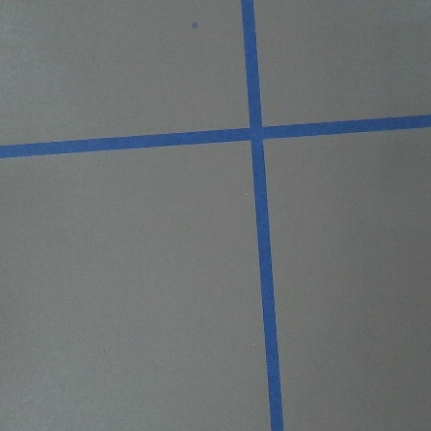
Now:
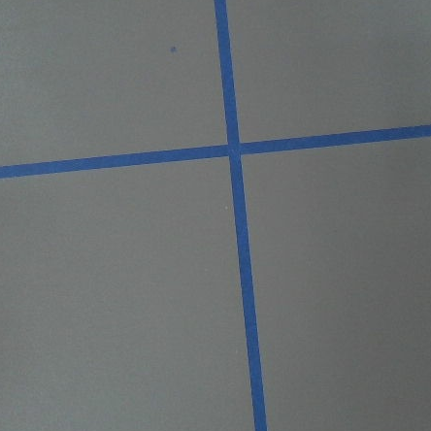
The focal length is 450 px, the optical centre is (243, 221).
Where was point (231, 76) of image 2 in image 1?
[255, 55]
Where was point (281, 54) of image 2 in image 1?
[309, 34]
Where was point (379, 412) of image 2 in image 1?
[399, 410]
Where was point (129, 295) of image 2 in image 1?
[143, 283]
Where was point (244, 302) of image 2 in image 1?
[262, 293]
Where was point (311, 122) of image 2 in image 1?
[338, 107]
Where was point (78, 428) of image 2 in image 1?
[87, 419]
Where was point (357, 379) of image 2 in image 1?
[378, 375]
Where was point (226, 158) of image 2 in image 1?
[248, 142]
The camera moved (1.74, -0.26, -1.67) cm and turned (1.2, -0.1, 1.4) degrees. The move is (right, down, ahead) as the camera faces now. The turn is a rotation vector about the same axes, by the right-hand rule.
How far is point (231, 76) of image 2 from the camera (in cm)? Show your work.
Match in image 1: (255, 55)
Lens distortion: small
With the camera's turn undone = (255, 55) rotated by (-1.2, 0.1, -1.4) degrees = (252, 65)
Disparity in x = 252 − 231 = 21 px
Pixels from centre = 252 − 243 = 9 px
Depth = (focal length × move right − pixels from centre × move ahead) ÷ disparity = (450 × 1.74 − 9 × (-1.67)) ÷ 21 = (783 − (-15.03)) ÷ 21 = 798.03 ÷ 21 = 38.0 cm
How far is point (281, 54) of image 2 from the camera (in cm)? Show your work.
Match in image 1: (309, 34)
Lens distortion: small
With the camera's turn undone = (309, 34) rotated by (-1.2, 0.1, -1.4) degrees = (305, 43)
Disparity in x = 305 − 281 = 24 px
Pixels from centre = 305 − 243 = 62 px
Depth = (focal length × move right − pixels from centre × move ahead) ÷ disparity = (450 × 1.74 − 62 × (-1.67)) ÷ 24 = (783 − (-103.54)) ÷ 24 = 886.54 ÷ 24 = 36.9 cm
